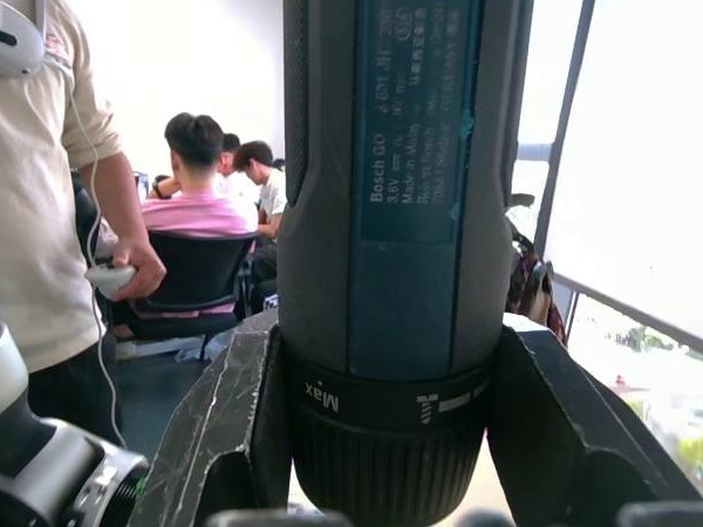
### distance from camera to pixel [375, 198]?
0.062 metres

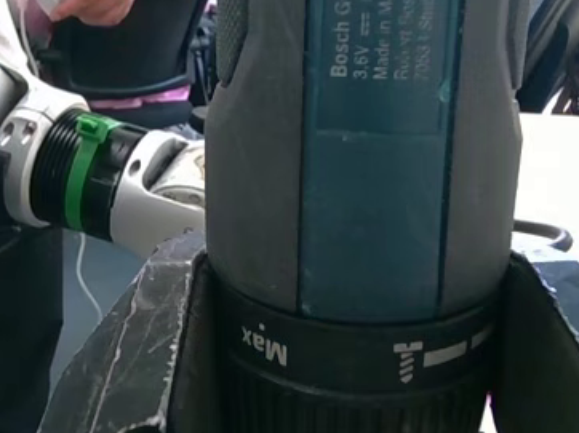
### distance from camera to pixel [555, 283]?
0.072 metres

